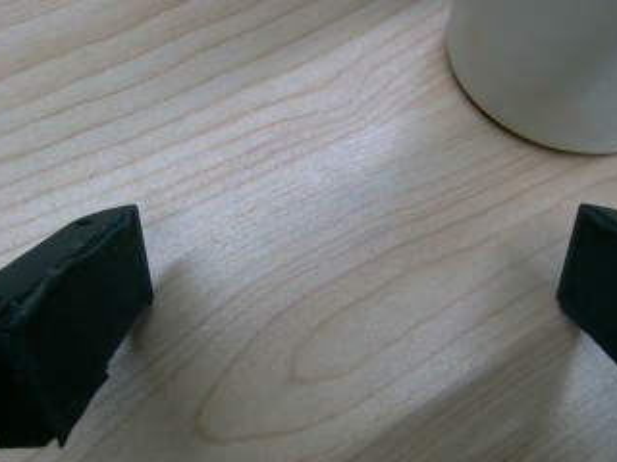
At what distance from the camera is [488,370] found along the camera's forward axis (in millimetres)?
90

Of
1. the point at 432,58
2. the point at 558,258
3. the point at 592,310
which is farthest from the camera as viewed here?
the point at 432,58

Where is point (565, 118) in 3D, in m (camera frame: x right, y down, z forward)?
(0.060, -0.027, 0.095)

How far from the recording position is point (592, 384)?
0.289 ft

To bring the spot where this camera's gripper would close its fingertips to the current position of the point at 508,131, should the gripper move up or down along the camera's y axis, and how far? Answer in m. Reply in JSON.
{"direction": "up", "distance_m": 0.029}

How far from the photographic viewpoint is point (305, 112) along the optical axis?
0.114m

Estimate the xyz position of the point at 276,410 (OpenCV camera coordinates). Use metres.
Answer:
(-0.007, 0.038, 0.088)

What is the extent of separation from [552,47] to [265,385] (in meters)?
0.092

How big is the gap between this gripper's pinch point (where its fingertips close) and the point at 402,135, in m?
0.029

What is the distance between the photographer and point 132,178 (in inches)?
4.26

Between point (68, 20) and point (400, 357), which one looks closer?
point (400, 357)

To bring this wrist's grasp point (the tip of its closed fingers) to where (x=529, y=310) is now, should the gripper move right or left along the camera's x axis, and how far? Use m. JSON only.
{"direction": "right", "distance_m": 0.036}

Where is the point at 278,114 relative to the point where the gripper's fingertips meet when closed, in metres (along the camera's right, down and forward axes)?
(-0.023, -0.034, 0.003)

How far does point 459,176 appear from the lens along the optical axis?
10.6cm

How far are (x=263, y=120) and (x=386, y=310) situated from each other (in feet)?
0.196

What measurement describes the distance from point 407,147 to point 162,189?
0.064 metres

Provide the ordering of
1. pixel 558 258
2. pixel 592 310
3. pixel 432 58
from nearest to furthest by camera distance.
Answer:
pixel 592 310, pixel 558 258, pixel 432 58

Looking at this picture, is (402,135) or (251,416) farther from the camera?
(402,135)

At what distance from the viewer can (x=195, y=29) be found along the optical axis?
0.125 metres

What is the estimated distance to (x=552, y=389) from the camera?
8.8cm

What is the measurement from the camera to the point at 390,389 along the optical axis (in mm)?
89

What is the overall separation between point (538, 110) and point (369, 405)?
0.079m

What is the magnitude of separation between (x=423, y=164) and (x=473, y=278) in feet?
0.104

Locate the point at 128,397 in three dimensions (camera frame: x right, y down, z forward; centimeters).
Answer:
(-3.8, 3.5, 9.0)

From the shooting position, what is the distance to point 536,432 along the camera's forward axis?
0.279ft

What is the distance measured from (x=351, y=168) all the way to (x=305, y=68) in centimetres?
3.5

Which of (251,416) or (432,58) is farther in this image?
(432,58)
